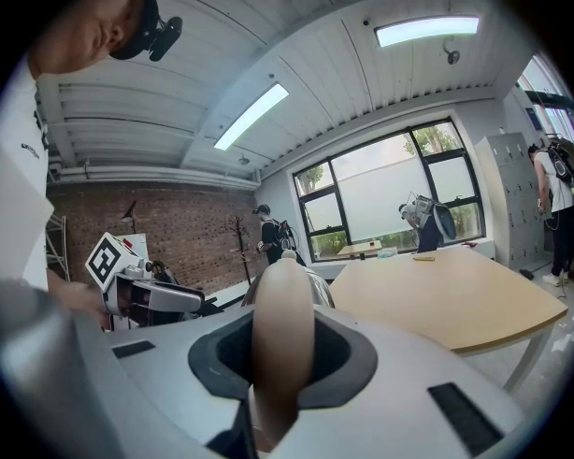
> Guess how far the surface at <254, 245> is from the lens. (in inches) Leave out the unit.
127.3
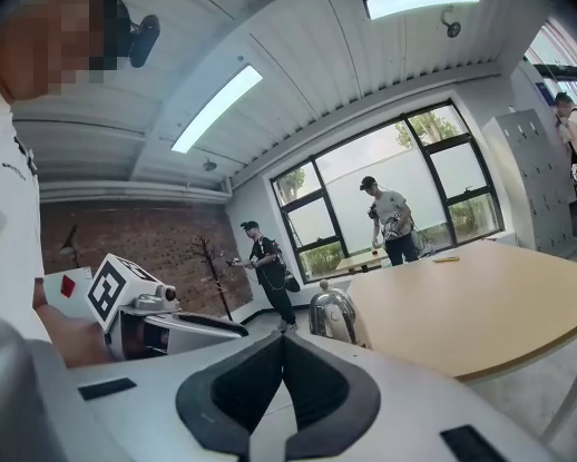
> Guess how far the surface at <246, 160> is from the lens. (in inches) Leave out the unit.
112.7
